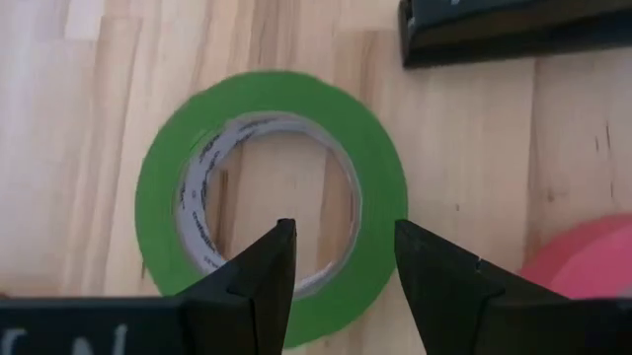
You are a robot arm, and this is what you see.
What move in the gripper's own frame would carry the fingertips to the red-pink tape roll at (580, 266), in centimeters? No need to be exact. Digits only. Use signs: + is left and down and forward.
Answer: (-9, +1, +0)
Is the black stapler at (455, 31) beyond where the jaws end up after a 7 centimeters advance along their pointing direction? Answer yes or no.
Answer: No
What lateral correction lines the TCP up with the green tape roll at (258, 104), in centimeters? No need to be exact. Digits only. Positive means left.
Answer: +4
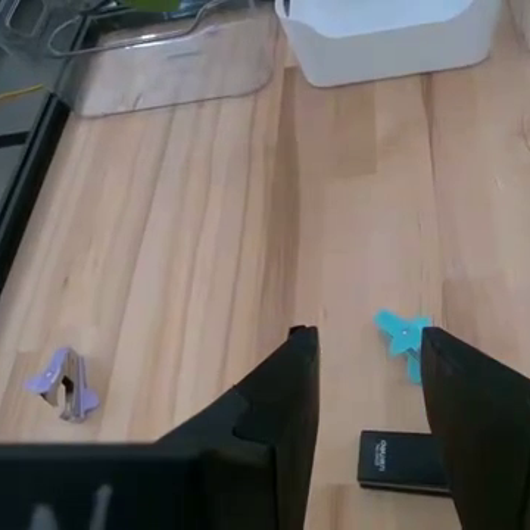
What move in the gripper's own frame would carry the fingertips to the small purple stapler remover, in centimeters? No need to be exact. Digits only. Use signs: + is left and down and forward.
Answer: (+21, +14, +21)
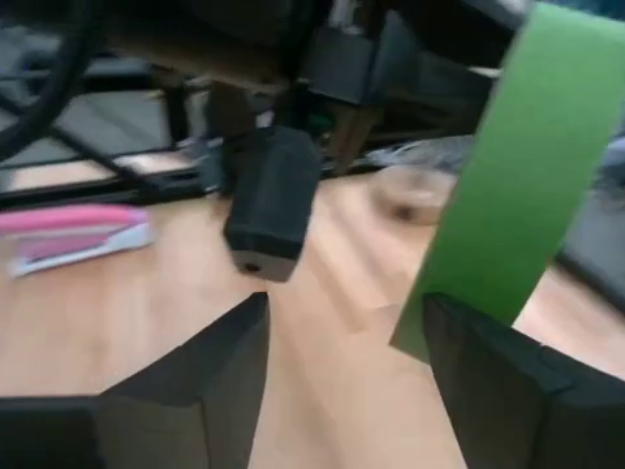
What move in the gripper's own frame would carry the fingertips to the bright green tape roll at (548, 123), in centimeters? No need to be exact. Digits only. Positive means left and down and forward.
Answer: (-4, -5, +0)
